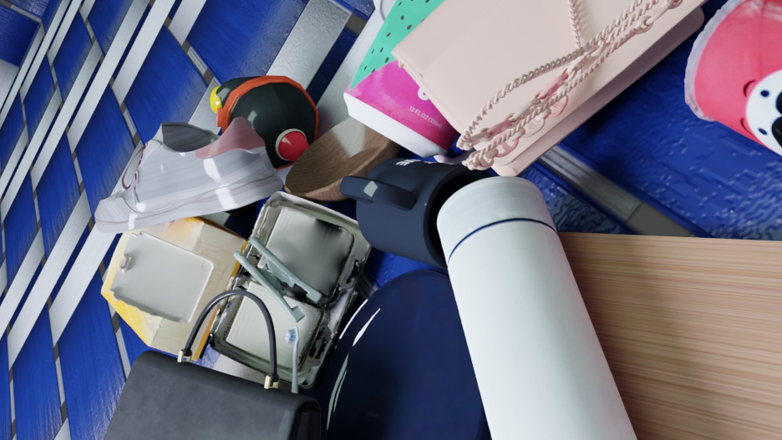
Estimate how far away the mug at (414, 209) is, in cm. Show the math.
Edge pixels: (340, 190), (489, 176)
Actual span ≈ 10.4 cm
Span in pixels = sqrt((489 - 340)^2 + (190 - 176)^2) = 150 px
Focal length ≈ 770 px
Depth = focal length * actual span / span in pixels = 770 * 10.4 / 150 = 53.4 cm
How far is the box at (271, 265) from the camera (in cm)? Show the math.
Edge pixels: (118, 243), (347, 313)
Actual span ≈ 20.8 cm
Span in pixels = sqrt((347 - 118)^2 + (313 - 243)^2) = 239 px
Depth = focal length * actual span / span in pixels = 770 * 20.8 / 239 = 67.0 cm
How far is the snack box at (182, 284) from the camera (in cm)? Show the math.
Edge pixels: (228, 230), (145, 344)
Actual span ≈ 16.2 cm
Span in pixels = sqrt((228 - 145)^2 + (344 - 230)^2) = 141 px
Depth = focal length * actual span / span in pixels = 770 * 16.2 / 141 = 88.5 cm
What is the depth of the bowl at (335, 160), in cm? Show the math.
Edge pixels: (296, 196), (374, 130)
Actual span ≈ 8.7 cm
Span in pixels = sqrt((374 - 296)^2 + (196 - 130)^2) = 102 px
Depth = focal length * actual span / span in pixels = 770 * 8.7 / 102 = 65.7 cm
